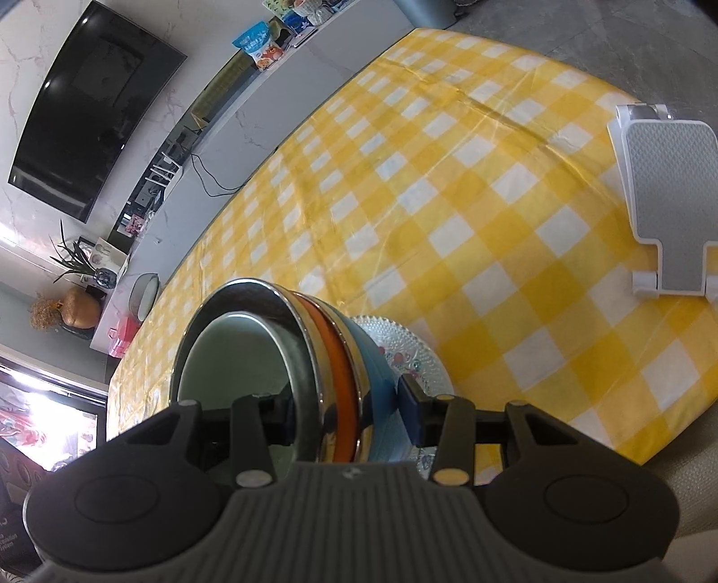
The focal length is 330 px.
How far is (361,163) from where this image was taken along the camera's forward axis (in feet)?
1.119

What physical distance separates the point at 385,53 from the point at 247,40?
1352 millimetres

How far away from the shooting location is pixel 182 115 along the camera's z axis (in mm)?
1458

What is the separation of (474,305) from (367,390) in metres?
0.120

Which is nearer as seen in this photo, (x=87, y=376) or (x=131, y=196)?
(x=131, y=196)

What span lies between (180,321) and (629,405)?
0.579 meters

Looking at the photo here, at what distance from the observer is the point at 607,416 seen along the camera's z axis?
0.130 m

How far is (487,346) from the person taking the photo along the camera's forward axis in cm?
19.2

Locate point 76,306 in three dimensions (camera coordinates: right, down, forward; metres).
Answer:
(-2.042, 0.033, 1.849)

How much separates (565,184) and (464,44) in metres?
0.272

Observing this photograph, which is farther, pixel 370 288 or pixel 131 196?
pixel 131 196

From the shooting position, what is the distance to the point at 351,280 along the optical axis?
28.5cm

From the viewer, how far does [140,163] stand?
1.549m

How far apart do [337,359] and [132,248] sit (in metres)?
2.219

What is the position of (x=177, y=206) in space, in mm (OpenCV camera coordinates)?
(-963, -518, 1604)

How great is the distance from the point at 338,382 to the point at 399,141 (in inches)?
11.24

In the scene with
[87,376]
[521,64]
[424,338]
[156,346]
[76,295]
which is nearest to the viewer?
[424,338]

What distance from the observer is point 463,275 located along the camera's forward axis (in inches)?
8.65

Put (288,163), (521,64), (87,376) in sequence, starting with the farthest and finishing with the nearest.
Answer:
(87,376) → (288,163) → (521,64)

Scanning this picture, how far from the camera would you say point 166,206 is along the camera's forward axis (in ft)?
5.176

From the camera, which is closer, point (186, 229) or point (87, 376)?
point (186, 229)

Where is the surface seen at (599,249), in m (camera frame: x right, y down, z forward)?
(0.148, -0.032, 0.161)

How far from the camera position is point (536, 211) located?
198 mm
